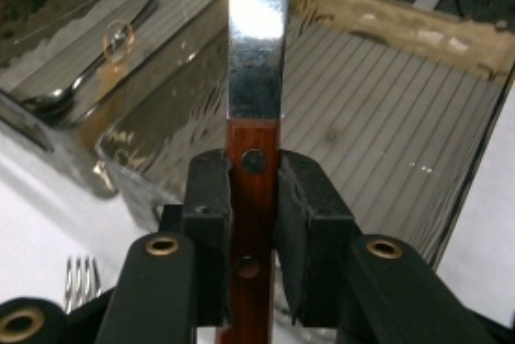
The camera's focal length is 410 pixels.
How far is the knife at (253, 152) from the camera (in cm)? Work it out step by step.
Physical span ~ 1.1 cm
Endpoints: (227, 151), (277, 153)
Span in the image = sqrt((277 - 227)**2 + (153 - 151)**2) = 50 px
Depth = focal length * physical span / span in the image = 410 * 1.1 / 50 = 9.0 cm
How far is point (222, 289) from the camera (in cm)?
7.3
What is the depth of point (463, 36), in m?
0.301
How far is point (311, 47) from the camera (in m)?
0.340
